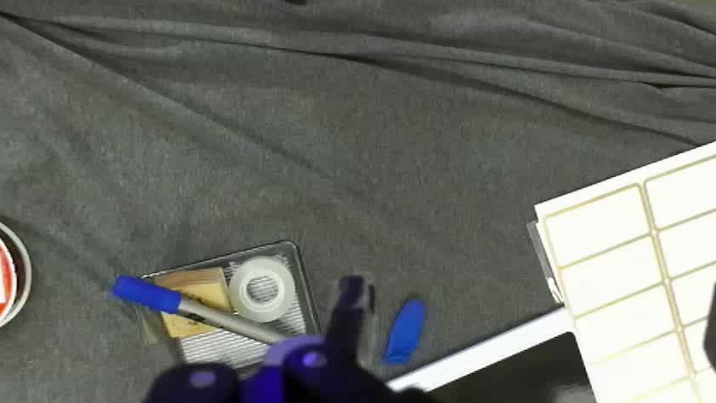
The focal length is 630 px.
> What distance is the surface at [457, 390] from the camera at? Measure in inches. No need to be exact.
~22 in
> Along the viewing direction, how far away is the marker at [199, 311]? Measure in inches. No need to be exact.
~19 in
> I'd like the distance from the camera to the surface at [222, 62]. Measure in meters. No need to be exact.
~0.52 m
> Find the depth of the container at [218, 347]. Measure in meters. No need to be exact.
~0.54 m
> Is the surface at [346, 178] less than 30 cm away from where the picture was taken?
no
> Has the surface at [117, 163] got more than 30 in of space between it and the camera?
no
